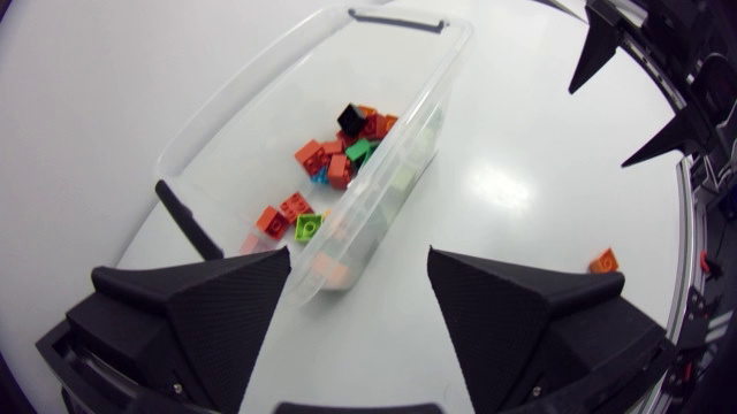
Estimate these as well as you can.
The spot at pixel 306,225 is 1.1 in above the table.
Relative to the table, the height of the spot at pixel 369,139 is 1.4 in.
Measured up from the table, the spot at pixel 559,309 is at 9.2 in.
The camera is 11.3 in above the table.
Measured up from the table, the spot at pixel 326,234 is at 6.8 in.
